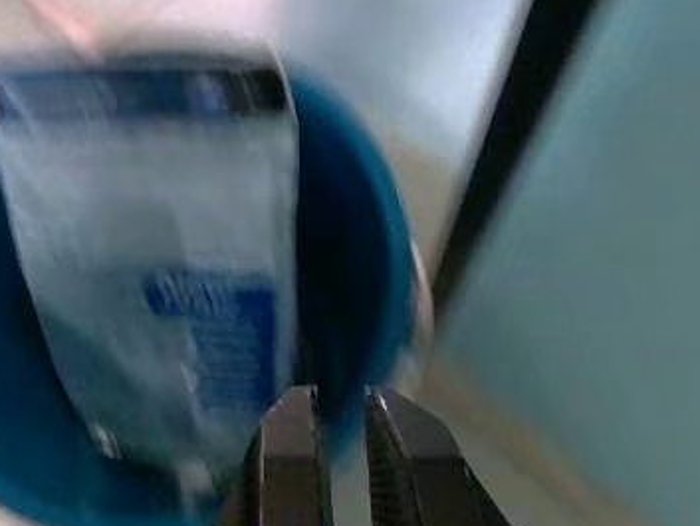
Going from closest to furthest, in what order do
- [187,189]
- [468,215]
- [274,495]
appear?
[274,495] → [468,215] → [187,189]

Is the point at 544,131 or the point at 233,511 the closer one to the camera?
the point at 233,511

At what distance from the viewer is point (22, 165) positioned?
18.39 inches

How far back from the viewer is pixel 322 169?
19.59 inches

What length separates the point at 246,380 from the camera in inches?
22.36

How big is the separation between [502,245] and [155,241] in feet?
0.74

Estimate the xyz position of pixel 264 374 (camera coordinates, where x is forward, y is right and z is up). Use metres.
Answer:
(0.564, -0.060, -0.079)

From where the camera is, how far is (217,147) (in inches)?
18.40

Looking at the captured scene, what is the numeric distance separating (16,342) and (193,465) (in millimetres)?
167

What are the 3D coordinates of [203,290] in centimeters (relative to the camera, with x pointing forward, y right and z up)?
(52.2, -9.6, -1.9)

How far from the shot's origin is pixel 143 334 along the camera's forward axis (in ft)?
1.79

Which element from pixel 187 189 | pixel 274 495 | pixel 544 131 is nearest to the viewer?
pixel 274 495

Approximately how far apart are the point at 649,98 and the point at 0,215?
1.377 feet

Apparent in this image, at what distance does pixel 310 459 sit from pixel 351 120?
39.7cm

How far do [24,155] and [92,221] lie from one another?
0.184 ft

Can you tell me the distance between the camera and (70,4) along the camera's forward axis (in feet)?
2.69

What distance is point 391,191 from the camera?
17.84 inches

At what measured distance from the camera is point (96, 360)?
0.56 metres

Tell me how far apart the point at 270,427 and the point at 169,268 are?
0.43 meters

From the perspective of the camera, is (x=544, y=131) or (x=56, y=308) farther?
(x=56, y=308)

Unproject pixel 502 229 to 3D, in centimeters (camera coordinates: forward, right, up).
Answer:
(36.9, 6.7, 1.4)

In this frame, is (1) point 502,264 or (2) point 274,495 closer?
(2) point 274,495

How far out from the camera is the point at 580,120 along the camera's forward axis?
0.892ft
